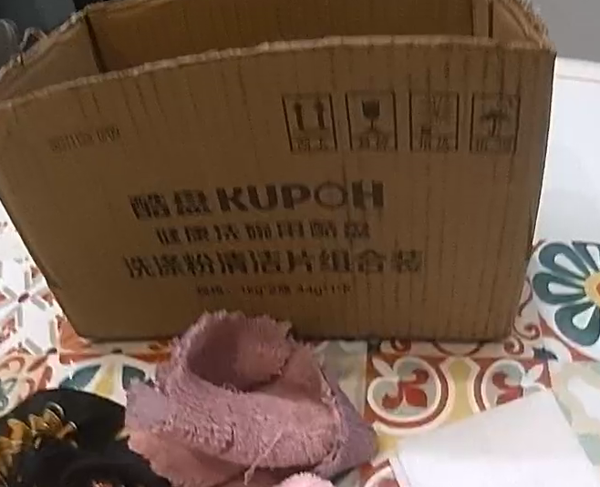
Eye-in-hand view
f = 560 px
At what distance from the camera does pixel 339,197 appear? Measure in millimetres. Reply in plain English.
The depth is 214 millimeters.
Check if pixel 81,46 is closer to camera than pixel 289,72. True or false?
False
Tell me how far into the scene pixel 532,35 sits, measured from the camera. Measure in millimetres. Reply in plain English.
Approximately 190 millimeters.
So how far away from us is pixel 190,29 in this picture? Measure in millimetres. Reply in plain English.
Its depth is about 315 millimeters.
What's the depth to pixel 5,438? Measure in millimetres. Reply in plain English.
Somewhere near 210 millimeters.
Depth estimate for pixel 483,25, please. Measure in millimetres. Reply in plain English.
Pixel 483,25 sits about 274 millimeters away.
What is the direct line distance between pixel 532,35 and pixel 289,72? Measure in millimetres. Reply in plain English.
Straight line: 92 millimeters.
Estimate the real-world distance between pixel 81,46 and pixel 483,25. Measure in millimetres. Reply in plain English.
About 222 millimeters, straight-line.
